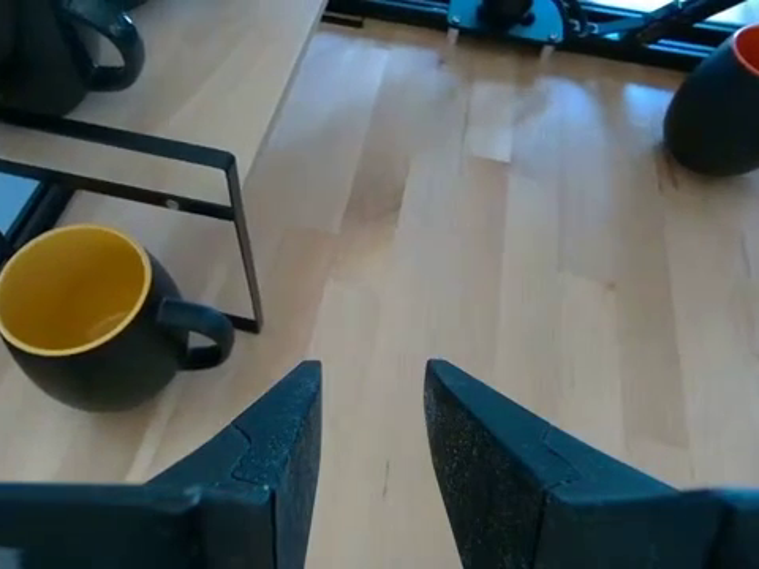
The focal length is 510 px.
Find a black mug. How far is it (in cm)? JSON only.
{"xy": [95, 321], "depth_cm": 34.5}
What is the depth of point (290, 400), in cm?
8.3
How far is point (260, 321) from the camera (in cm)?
38.1
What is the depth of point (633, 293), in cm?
42.1
